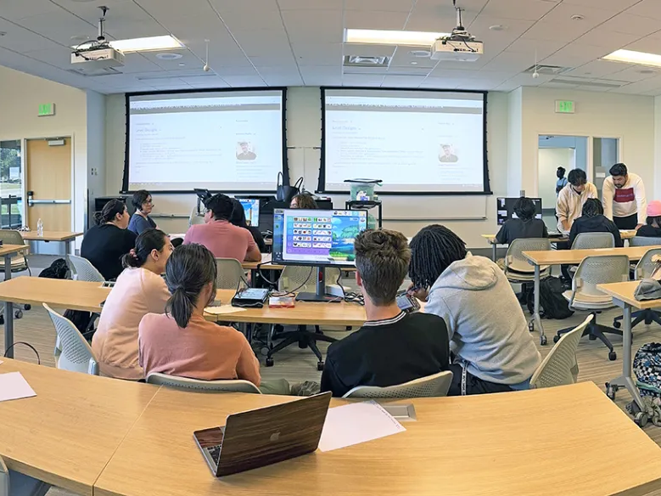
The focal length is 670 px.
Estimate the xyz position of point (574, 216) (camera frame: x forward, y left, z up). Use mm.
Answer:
(7453, -2629, 347)

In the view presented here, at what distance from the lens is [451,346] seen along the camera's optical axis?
246cm

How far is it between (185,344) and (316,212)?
1.78 m

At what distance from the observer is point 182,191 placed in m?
10.3

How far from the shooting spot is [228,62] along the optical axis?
797cm

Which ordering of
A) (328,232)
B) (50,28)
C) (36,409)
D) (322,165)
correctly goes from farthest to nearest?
(322,165) → (50,28) → (328,232) → (36,409)

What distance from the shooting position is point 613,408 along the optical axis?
200cm

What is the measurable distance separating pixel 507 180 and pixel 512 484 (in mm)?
9509

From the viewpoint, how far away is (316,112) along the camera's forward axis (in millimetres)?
10031

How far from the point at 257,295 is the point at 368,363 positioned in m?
1.63

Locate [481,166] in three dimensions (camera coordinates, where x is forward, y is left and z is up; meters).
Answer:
(10.48, -2.30, 1.25)

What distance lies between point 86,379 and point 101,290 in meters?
1.86

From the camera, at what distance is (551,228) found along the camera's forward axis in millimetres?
10908

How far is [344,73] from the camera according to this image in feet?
29.1

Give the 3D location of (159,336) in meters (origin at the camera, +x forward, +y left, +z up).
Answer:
(2.18, 0.56, -0.29)

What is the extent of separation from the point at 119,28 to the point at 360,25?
230cm

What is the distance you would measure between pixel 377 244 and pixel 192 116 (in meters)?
8.42

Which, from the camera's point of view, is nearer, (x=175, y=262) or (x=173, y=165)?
(x=175, y=262)

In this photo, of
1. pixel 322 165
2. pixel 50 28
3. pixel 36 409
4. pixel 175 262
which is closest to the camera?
pixel 36 409

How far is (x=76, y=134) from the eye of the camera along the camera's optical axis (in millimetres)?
10120

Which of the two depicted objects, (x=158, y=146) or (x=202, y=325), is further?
(x=158, y=146)

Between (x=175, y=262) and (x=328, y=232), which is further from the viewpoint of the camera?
(x=328, y=232)

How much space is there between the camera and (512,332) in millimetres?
2423
